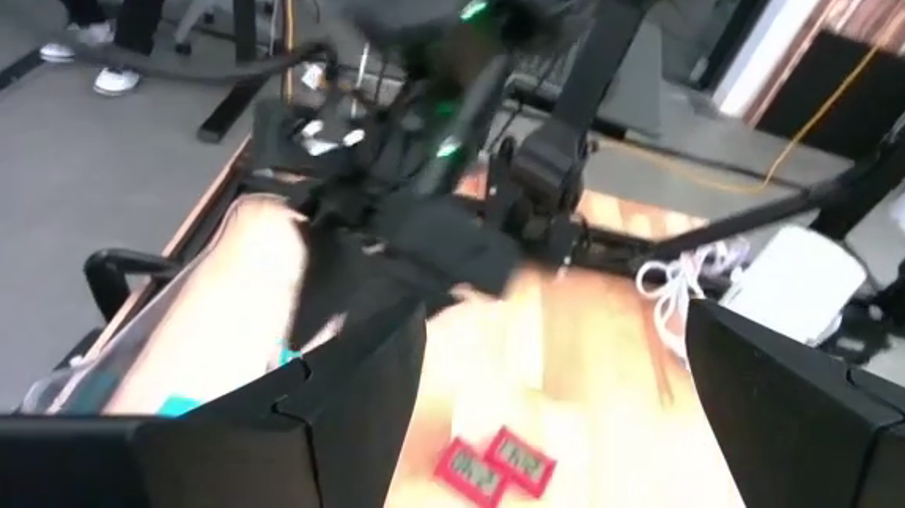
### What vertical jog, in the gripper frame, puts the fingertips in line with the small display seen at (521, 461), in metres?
down by 0.309

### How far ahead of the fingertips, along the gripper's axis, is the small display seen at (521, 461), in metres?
0.276

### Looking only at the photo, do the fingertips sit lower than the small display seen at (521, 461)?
no

